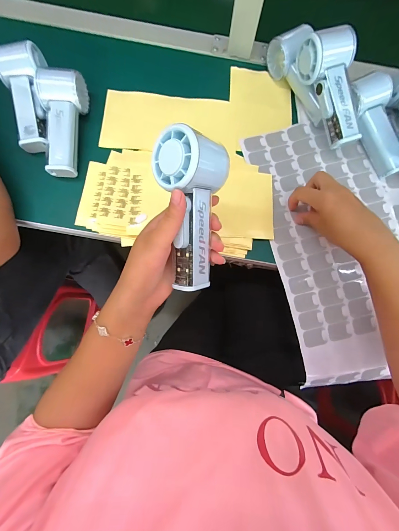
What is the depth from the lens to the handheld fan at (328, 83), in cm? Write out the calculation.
Opposite edges: (327, 28), (332, 147)
Physical size parallel to the image plane: about 17.1 cm
Size in pixels = sqrt((332 - 327)^2 + (147 - 28)^2) = 119 px
Focal length: about 250 px
Distance = focal length * physical size / size in pixels = 250 * 17.1 / 119 = 35.9 cm
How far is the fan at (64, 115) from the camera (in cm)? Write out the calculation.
Opposite edges: (58, 68), (72, 177)
Physical size parallel to the image plane: about 16.3 cm
Size in pixels = sqrt((72 - 58)^2 + (177 - 68)^2) = 110 px
Distance = focal length * physical size / size in pixels = 250 * 16.3 / 110 = 37.0 cm
